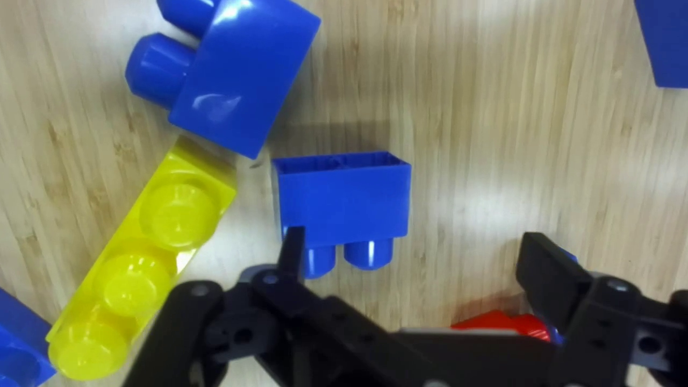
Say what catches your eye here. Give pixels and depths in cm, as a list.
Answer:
- small blue brick (344, 198): 17.6 cm
- yellow brick (143, 258): 14.6 cm
- table (484, 134): 22.6 cm

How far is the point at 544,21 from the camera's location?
214mm

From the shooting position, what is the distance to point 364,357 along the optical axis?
0.078 meters

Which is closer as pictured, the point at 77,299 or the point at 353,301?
the point at 77,299

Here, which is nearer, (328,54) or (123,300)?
(123,300)

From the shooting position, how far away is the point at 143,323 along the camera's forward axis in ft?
0.553

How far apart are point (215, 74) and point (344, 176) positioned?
66mm

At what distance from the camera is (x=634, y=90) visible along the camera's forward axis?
0.801 feet

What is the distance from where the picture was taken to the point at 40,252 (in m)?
0.186

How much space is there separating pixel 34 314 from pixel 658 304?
258mm

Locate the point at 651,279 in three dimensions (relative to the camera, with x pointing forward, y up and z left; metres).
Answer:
(0.306, -0.065, -0.238)

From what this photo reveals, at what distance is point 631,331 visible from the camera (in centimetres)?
8.9

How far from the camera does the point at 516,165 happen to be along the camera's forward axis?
239 millimetres

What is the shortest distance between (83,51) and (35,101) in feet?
0.095

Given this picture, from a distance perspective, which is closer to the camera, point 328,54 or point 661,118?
point 328,54

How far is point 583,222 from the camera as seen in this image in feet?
0.880

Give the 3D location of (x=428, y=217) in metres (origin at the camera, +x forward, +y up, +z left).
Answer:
(0.235, -0.013, -0.050)

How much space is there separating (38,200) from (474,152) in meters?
0.220
